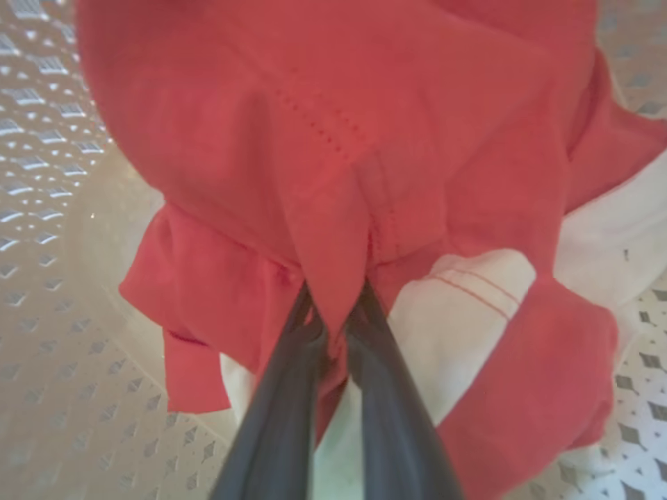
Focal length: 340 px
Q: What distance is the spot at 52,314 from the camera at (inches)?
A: approx. 6.5 inches
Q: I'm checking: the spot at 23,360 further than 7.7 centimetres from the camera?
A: yep
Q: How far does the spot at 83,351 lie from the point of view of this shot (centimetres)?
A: approx. 17.5 centimetres
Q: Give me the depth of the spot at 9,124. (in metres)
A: approx. 0.105 metres
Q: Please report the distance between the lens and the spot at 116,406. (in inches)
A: approx. 7.1 inches
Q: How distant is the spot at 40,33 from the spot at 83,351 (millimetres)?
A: approx. 148 millimetres
